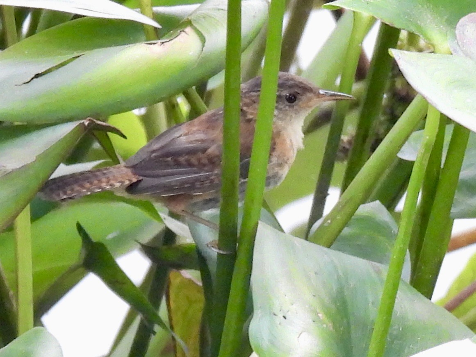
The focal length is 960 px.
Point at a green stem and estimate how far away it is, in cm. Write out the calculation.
Pixel: (338, 117)
Edges: (306, 237), (363, 14)
Size in pixels = sqrt((363 - 306)^2 + (237 - 14)^2) = 230 px
Physical size ≈ 8.4 cm
Depth = focal length * physical size / size in pixels = 960 * 8.4 / 230 = 35.1 cm
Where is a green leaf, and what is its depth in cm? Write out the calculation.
Pixel: (117, 278)
Edges: (76, 224), (185, 349)
Size in pixels = sqrt((185 - 76)^2 + (349 - 224)^2) = 166 px
Physical size ≈ 5.5 cm
Depth = focal length * physical size / size in pixels = 960 * 5.5 / 166 = 31.8 cm
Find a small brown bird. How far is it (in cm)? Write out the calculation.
Pixel: (200, 153)
Edges: (47, 199), (352, 96)
Size in pixels = sqrt((352 - 47)^2 + (199 - 96)^2) = 322 px
Physical size ≈ 13.4 cm
Depth = focal length * physical size / size in pixels = 960 * 13.4 / 322 = 40.0 cm
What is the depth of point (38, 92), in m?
0.26
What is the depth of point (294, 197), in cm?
48.7
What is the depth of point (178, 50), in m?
0.27
